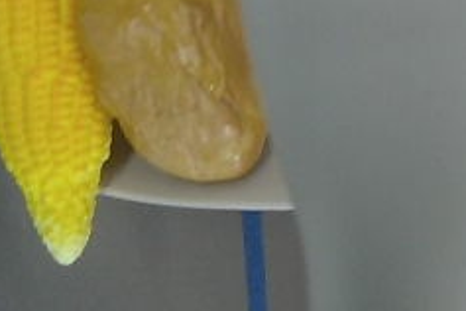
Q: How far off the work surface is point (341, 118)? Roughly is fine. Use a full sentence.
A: Relative to the work surface, the height of point (341, 118) is 17 centimetres.
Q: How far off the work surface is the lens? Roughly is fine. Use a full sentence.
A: The camera is 26 centimetres above the work surface.
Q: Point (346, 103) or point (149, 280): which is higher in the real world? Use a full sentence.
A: Of point (346, 103) and point (149, 280), point (346, 103) is higher.
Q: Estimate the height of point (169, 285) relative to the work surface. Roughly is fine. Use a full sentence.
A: Relative to the work surface, the height of point (169, 285) is 0 centimetres.
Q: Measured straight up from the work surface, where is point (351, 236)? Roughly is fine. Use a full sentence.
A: Point (351, 236) is 18 centimetres above the work surface.
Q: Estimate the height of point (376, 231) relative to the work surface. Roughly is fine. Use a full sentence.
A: Point (376, 231) is 17 centimetres above the work surface.
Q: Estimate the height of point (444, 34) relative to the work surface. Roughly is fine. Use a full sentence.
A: Measured up from the work surface, point (444, 34) is at 17 centimetres.
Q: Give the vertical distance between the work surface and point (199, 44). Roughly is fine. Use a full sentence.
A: Measured up from the work surface, point (199, 44) is at 5 centimetres.
